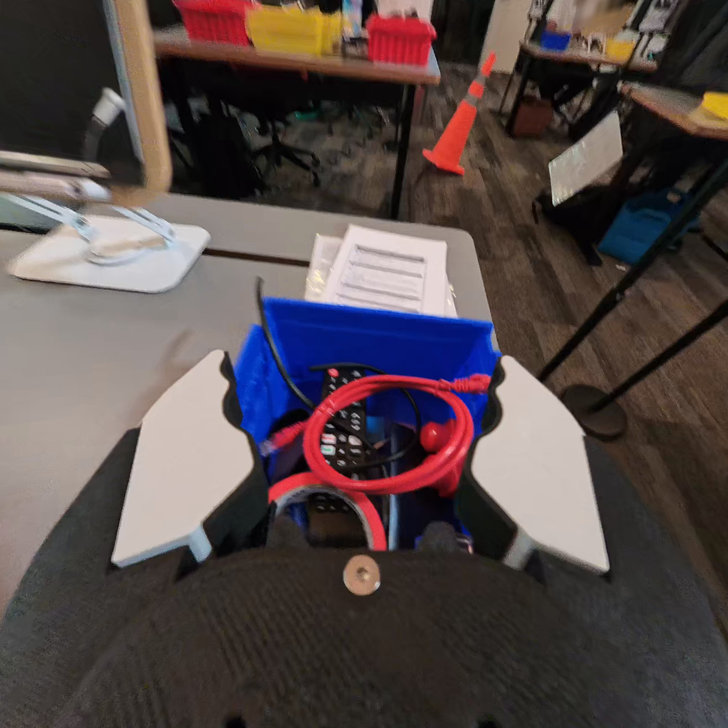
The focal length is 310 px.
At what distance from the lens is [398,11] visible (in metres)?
1.445

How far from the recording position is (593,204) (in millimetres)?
1974

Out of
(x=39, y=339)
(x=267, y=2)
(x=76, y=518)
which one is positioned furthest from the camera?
(x=267, y=2)

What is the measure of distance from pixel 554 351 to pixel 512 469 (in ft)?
5.212

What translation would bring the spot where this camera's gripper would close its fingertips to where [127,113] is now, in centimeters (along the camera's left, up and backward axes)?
(21.2, 21.9, -13.0)

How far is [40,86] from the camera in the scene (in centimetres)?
26.8

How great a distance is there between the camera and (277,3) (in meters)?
1.583

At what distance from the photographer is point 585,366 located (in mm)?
1383

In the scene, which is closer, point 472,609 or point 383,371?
point 472,609

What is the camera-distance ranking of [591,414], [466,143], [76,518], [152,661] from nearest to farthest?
1. [152,661]
2. [76,518]
3. [591,414]
4. [466,143]

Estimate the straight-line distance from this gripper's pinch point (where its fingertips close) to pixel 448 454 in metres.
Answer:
0.113

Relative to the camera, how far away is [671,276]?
1881mm

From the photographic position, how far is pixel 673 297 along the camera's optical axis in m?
1.748

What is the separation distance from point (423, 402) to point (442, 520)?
0.399 feet

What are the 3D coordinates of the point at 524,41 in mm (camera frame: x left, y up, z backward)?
(-1704, 3418, -3234)

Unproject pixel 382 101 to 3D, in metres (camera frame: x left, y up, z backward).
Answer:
(-0.080, 1.170, -1.363)

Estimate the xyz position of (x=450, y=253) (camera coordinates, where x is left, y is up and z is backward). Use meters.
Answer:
(-0.151, 0.194, -0.534)

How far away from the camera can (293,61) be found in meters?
1.212

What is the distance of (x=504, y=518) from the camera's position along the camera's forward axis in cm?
6.4

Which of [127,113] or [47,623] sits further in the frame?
[127,113]

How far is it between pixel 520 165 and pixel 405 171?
115.0 centimetres

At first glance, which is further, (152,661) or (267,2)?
(267,2)

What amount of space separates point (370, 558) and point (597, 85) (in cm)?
531.5

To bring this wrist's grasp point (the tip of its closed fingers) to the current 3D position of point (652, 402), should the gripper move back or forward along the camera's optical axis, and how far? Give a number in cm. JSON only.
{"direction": "forward", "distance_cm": 113.2}

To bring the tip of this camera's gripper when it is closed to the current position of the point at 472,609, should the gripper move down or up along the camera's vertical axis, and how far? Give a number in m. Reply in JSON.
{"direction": "down", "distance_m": 0.045}

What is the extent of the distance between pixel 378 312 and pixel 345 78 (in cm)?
158.5

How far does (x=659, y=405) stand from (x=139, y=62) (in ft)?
5.884
